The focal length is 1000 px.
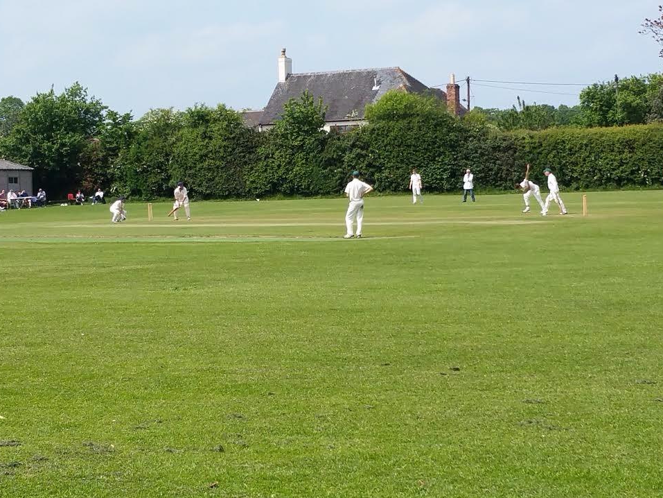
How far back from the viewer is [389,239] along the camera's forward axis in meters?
27.4

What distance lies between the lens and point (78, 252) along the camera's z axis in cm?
2577

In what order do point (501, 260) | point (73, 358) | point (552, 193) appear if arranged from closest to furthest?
point (73, 358)
point (501, 260)
point (552, 193)

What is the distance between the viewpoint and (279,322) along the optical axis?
1314 cm

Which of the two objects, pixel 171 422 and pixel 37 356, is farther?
pixel 37 356

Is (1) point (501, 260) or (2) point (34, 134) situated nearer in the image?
(1) point (501, 260)

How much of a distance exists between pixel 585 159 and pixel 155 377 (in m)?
53.7

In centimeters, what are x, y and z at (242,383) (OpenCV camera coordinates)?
(-83, 126, 939)

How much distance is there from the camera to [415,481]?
20.8 feet

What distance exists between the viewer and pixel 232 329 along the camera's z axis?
495 inches

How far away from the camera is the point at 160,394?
8958 mm

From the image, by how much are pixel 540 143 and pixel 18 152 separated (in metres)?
37.9

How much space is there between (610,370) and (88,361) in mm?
5308

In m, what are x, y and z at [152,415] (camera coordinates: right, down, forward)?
(-1.46, 1.36, 8.15)

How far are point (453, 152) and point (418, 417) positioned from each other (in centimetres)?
5638

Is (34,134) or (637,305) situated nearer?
(637,305)

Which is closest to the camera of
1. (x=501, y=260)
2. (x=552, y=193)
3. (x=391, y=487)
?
(x=391, y=487)

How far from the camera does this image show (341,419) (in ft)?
26.1

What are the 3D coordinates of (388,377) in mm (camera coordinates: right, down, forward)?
(540, 1223, 9535)

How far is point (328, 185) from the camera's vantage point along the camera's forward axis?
6570cm

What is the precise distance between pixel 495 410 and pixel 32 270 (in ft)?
48.7

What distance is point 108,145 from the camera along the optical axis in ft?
237

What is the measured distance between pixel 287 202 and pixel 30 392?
167 feet
